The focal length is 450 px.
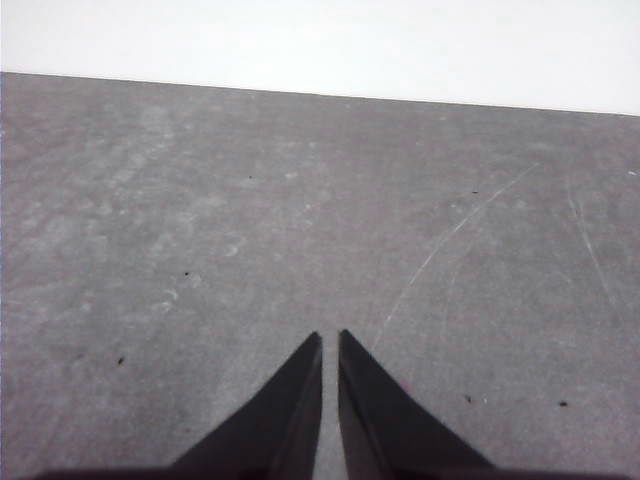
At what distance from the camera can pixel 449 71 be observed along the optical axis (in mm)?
664

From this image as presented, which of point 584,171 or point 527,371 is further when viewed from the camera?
point 584,171

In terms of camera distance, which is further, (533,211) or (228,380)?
(533,211)

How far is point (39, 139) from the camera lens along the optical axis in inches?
19.80

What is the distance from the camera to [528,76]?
2.174ft

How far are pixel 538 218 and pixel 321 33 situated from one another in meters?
0.405

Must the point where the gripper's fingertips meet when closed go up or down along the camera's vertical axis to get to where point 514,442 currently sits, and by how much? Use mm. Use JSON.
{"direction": "down", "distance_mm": 75}

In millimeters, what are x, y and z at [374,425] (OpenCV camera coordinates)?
(8, 32, 77)

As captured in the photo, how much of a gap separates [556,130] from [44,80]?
2.449 feet

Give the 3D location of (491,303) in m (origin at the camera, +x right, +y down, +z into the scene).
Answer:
(0.116, 0.046, 0.321)

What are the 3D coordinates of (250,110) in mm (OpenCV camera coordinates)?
(-107, -176, 621)

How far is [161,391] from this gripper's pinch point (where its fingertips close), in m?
0.160

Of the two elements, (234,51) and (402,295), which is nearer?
(402,295)

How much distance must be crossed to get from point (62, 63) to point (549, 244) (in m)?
0.713

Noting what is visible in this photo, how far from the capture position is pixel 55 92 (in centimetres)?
63.2

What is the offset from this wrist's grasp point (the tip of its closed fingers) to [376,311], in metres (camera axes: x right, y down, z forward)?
(0.032, 0.020, 0.183)

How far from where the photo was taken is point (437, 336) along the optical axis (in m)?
0.291

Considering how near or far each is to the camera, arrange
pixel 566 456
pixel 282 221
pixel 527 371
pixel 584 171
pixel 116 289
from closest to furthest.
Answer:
1. pixel 566 456
2. pixel 527 371
3. pixel 116 289
4. pixel 282 221
5. pixel 584 171

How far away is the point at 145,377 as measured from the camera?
251 mm

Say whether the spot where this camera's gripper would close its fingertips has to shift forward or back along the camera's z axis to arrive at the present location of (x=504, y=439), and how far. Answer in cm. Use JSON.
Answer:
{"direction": "forward", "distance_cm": 11.1}

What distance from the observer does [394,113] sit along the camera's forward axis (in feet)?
2.139

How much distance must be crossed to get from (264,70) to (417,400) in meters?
0.564

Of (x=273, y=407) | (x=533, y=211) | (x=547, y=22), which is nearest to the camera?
(x=273, y=407)

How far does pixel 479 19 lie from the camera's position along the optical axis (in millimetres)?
623

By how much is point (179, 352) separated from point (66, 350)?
0.064 meters

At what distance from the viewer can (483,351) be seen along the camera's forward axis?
283mm

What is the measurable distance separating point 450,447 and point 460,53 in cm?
67.3
